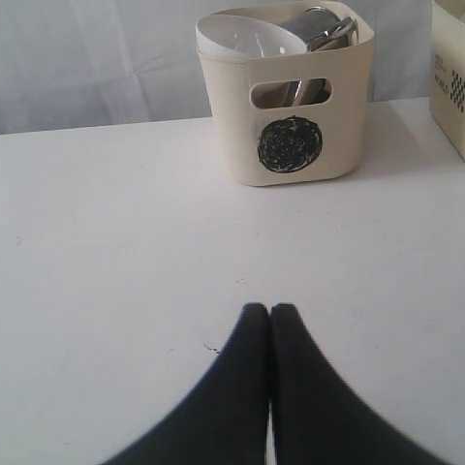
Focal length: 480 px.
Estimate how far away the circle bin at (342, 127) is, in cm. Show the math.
Real span ≈ 17.9 cm
Edges: (210, 102), (367, 83)
Apparent span = √((367 − 210)² + (102 − 83)²) = 158 px
Distance from the camera = focal length × real span ÷ apparent span = 480 × 17.9 ÷ 158 = 54.4 cm
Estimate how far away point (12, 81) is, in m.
0.83
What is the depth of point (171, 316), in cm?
39.8
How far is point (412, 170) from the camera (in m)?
0.58
